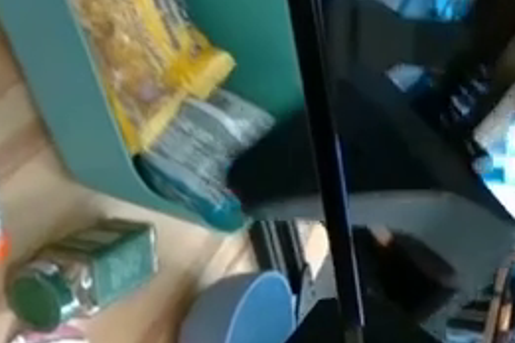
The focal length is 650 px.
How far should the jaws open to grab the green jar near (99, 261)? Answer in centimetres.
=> Looks like 5.3 centimetres.
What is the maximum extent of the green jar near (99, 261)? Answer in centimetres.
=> Looks like 10.9 centimetres.
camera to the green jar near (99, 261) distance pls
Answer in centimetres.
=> Roughly 42.2 centimetres.
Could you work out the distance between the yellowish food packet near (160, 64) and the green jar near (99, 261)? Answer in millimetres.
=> Close to 137 millimetres.
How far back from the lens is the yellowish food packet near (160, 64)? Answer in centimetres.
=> It's roughly 43.1 centimetres from the lens.
